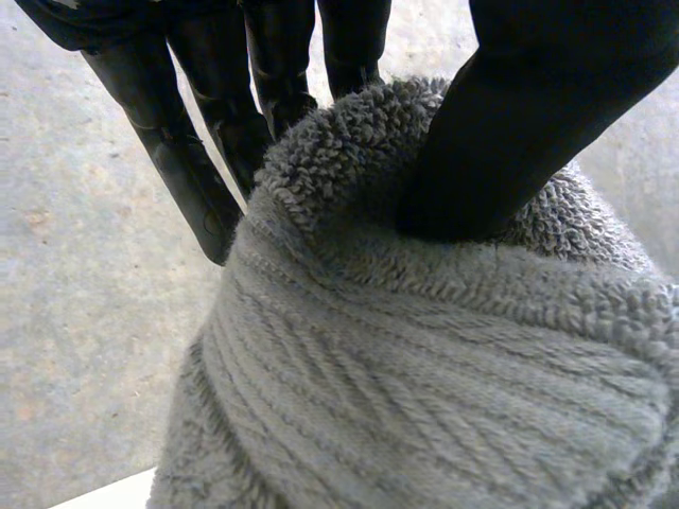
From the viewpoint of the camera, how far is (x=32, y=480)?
0.585 meters

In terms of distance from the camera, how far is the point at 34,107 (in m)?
0.584

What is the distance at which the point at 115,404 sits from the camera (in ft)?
2.072

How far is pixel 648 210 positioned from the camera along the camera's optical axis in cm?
129.1

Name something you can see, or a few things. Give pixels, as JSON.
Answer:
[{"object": "towel", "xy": [424, 371]}]

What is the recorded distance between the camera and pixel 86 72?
0.614 meters

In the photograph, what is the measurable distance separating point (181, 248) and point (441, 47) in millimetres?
703

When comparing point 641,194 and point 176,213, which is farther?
point 641,194

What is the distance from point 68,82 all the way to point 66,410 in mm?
481

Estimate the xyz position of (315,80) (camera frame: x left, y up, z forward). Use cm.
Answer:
(4.5, 31.9, 74.4)

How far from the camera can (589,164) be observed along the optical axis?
45.63 inches

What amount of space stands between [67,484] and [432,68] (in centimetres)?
100.4

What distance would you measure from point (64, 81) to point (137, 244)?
0.256 meters

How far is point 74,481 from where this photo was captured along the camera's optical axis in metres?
0.608

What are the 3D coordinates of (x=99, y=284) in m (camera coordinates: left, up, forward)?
(0.362, -0.040, 0.621)

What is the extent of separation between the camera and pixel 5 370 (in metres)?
0.571

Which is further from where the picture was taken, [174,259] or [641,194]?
[641,194]
